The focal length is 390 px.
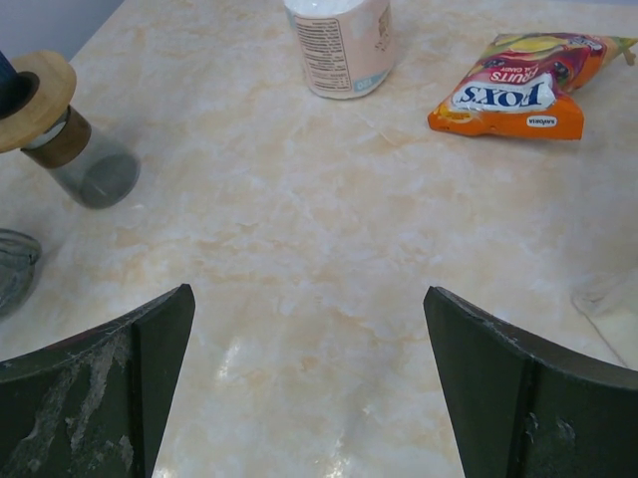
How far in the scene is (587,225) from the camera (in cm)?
33.4

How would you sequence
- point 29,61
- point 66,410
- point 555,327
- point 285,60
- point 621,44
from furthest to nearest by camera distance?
point 285,60, point 29,61, point 621,44, point 555,327, point 66,410

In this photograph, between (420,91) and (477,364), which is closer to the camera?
(477,364)

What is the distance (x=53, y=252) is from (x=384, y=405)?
0.414 metres

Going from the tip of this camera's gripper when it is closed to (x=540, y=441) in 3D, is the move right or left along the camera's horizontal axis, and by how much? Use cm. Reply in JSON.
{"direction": "right", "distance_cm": 4.7}

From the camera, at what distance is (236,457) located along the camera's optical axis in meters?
0.316

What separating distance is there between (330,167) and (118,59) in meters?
0.426

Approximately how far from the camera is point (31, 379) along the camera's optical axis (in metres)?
0.065

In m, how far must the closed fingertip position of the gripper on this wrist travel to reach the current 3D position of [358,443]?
0.207

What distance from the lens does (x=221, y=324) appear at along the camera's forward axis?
0.371m

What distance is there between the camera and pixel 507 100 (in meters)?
0.349

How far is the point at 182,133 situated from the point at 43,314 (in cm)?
26.3

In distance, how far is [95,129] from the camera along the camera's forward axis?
432 mm

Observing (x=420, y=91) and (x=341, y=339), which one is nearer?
(x=341, y=339)

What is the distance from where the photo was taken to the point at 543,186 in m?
0.358

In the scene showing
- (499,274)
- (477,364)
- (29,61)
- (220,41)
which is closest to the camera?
(477,364)

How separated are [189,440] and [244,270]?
0.158 metres

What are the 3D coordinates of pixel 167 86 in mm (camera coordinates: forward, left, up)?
(546, 212, 220)

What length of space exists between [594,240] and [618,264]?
2.6 centimetres

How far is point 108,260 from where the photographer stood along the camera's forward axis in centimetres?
43.5

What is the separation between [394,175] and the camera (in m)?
0.399

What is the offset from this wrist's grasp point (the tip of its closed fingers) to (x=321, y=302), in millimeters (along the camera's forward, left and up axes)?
(209, -6, -35)

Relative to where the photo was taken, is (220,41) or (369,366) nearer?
(369,366)

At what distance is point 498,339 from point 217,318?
0.317m

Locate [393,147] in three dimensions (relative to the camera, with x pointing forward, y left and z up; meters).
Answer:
(0.415, -0.079, 0.100)

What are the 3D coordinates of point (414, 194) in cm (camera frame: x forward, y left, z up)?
(38.5, -9.4, 4.7)

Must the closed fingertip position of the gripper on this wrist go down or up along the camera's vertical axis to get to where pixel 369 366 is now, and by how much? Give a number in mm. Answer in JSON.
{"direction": "down", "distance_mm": 84}
